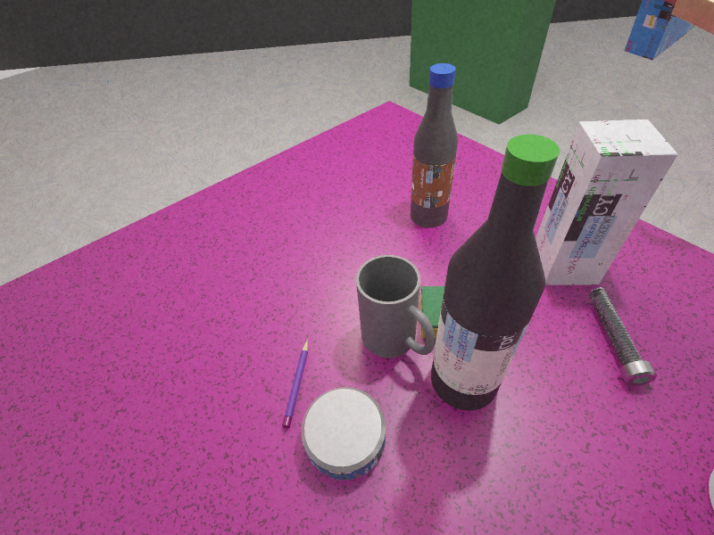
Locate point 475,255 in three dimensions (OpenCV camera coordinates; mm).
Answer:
(88, -9, 300)

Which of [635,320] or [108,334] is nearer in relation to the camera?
[635,320]

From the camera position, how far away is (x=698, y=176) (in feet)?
6.76

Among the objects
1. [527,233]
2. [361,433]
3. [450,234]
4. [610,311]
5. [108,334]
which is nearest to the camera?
[527,233]

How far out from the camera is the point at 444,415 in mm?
440

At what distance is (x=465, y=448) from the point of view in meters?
0.42

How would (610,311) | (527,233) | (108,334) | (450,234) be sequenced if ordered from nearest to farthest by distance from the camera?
(527,233)
(610,311)
(108,334)
(450,234)

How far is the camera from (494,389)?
1.364ft

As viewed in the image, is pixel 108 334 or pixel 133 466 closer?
pixel 133 466

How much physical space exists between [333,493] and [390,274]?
0.772 ft

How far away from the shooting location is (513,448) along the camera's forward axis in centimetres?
41.3

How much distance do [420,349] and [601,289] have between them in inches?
9.92

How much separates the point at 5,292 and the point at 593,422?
79.8 centimetres

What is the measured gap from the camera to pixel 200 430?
0.45 metres

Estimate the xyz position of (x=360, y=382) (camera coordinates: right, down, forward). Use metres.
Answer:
(0.004, 0.134, 0.472)

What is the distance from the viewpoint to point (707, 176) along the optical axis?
2.06 m

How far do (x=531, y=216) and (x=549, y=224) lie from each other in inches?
11.68

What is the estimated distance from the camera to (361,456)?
0.38m

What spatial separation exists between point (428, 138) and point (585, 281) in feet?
0.93

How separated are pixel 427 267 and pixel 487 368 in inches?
9.12

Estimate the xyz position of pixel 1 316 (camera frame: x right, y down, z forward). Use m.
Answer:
(-0.500, 0.070, 0.569)

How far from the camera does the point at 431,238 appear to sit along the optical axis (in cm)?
62.1
